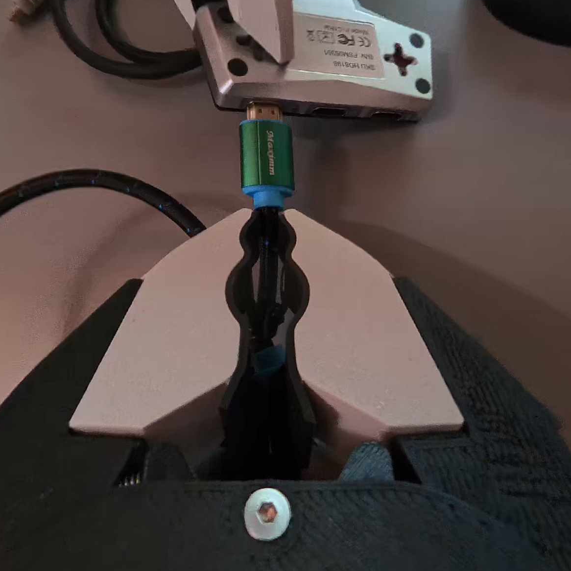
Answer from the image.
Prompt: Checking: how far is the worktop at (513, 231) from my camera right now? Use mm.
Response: About 157 mm

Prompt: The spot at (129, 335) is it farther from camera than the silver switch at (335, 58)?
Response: No

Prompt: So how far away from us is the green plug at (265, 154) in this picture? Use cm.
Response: About 13.5 cm

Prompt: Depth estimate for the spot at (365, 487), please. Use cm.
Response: About 5.6 cm

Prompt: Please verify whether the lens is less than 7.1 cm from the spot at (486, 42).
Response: No

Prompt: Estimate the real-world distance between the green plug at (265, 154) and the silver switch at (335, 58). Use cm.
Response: About 4.9 cm

